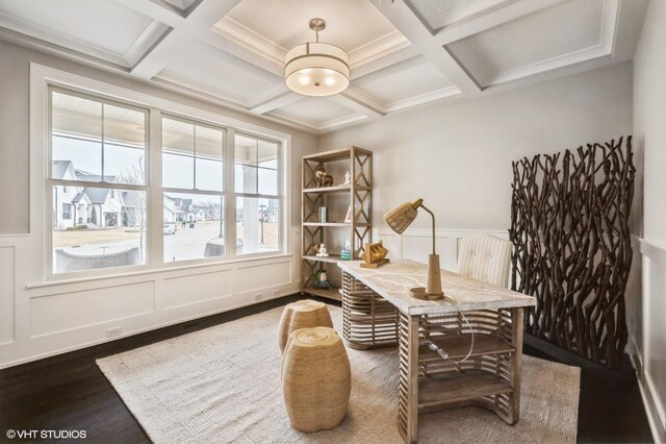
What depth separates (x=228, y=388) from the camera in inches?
87.7

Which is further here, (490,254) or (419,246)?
(419,246)

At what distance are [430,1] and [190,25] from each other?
169cm

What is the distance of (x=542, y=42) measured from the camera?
2.60 meters

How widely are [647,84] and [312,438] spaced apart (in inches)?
124

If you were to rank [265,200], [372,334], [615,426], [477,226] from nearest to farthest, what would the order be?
1. [615,426]
2. [372,334]
3. [477,226]
4. [265,200]

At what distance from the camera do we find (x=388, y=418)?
6.19ft

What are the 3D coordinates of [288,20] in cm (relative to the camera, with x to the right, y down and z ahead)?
(-34, -153, 235)

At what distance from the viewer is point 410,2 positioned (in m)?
2.01

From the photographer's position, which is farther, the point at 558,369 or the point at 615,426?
the point at 558,369

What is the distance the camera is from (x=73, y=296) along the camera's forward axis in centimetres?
285

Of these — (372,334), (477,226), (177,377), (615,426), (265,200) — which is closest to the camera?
(615,426)

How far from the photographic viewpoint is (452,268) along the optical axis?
3787mm

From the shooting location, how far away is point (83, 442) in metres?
1.70

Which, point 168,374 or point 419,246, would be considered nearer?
point 168,374

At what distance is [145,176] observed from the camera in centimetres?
340

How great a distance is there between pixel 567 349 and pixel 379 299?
5.36 feet

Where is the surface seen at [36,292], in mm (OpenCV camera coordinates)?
(-2545, 604, 2658)

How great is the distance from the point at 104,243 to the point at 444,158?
12.9ft

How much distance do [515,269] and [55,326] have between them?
4.27 meters

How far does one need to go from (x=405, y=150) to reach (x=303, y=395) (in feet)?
11.2

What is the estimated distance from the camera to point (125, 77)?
3.15m

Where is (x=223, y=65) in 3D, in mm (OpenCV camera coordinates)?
(-1080, -1541, 3043)
